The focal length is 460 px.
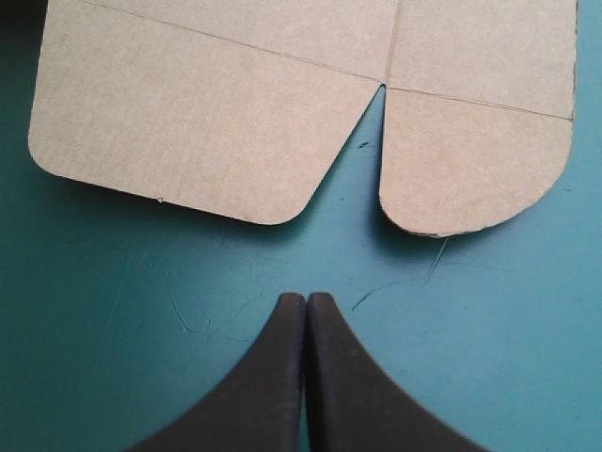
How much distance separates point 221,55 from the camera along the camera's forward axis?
0.808ft

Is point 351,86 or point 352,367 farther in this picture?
point 351,86

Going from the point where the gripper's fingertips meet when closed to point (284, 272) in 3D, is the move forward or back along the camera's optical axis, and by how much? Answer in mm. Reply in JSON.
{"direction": "forward", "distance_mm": 94}

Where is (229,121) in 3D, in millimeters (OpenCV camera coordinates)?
(-35, -41, 234)

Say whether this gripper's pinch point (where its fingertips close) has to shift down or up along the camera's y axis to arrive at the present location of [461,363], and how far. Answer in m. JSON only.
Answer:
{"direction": "down", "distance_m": 0.037}

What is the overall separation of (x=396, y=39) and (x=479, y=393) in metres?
0.180

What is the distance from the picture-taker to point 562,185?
0.229 m

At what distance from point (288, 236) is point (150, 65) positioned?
0.114 metres

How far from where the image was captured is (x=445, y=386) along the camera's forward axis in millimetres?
200

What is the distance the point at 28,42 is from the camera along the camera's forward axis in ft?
0.837

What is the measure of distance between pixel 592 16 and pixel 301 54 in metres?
0.164

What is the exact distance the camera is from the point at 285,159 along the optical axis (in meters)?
0.228

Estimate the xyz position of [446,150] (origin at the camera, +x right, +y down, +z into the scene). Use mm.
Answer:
(73, -27, 231)

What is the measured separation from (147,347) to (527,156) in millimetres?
200

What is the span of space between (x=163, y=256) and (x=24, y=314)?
0.212 ft

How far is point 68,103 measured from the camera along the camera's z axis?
9.12 inches

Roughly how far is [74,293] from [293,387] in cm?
17.0

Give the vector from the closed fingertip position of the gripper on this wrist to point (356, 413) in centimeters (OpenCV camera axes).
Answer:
(0.7, -0.1, -5.4)

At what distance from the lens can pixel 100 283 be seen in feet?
0.704

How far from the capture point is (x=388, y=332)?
207mm

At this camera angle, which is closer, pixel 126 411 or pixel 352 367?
pixel 352 367

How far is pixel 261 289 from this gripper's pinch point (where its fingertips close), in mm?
94

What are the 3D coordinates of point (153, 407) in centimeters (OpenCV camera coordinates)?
(-6.2, 8.6, 19.8)

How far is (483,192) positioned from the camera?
0.222 m
